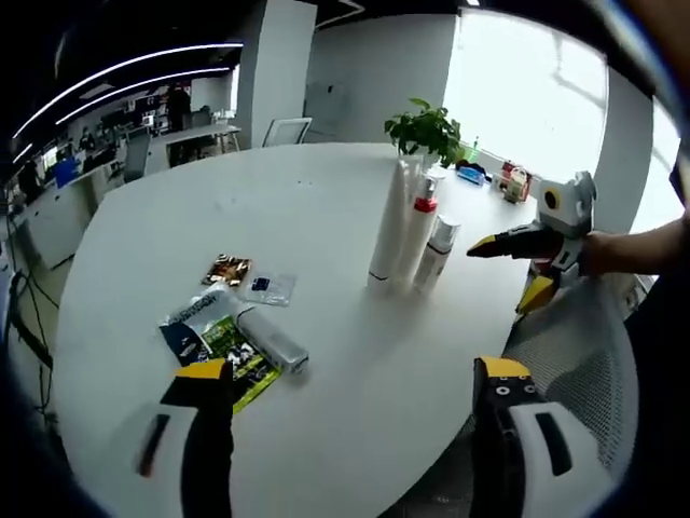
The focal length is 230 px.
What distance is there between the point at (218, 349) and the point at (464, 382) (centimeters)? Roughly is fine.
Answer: 28 centimeters
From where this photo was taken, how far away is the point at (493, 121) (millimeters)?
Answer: 1681 millimeters
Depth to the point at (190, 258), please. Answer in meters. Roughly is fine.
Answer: 0.31 meters
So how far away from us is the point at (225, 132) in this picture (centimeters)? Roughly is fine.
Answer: 191 centimeters
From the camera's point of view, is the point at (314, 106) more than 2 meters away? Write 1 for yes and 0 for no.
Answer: 1
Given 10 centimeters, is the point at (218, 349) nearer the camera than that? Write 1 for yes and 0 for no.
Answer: 0
